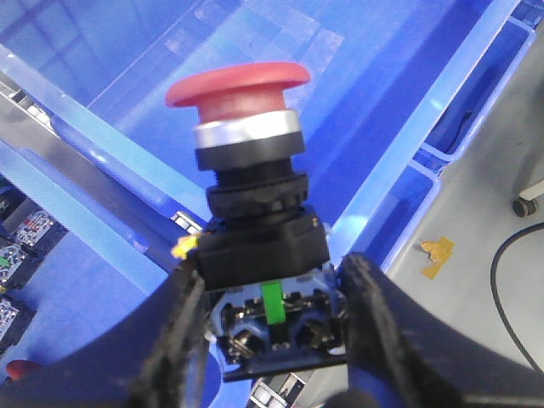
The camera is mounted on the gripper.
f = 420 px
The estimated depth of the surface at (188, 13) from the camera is 51 cm.
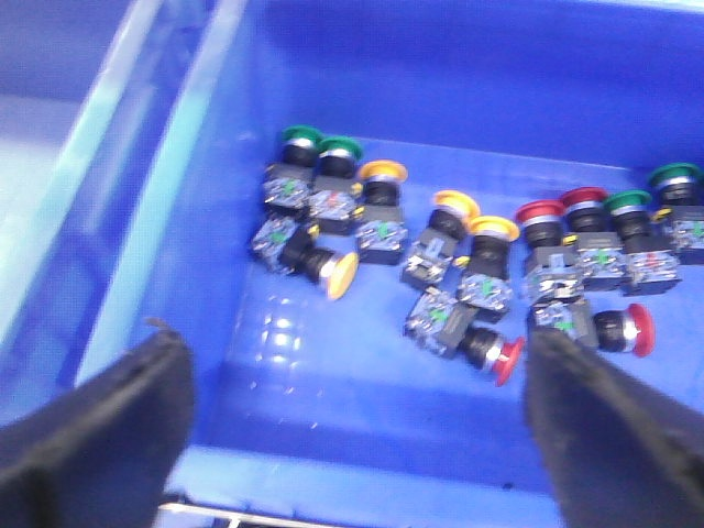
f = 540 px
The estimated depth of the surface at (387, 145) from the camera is 48 cm.
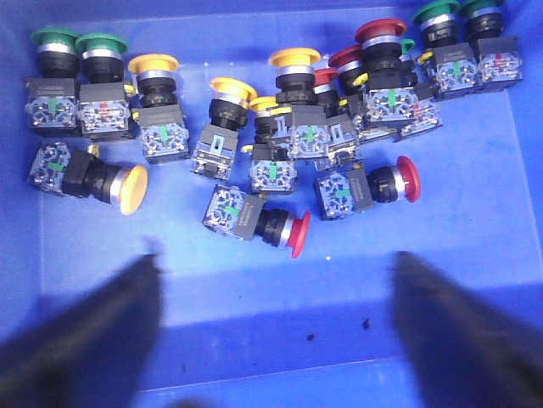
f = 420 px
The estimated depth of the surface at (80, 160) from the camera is 30 cm.
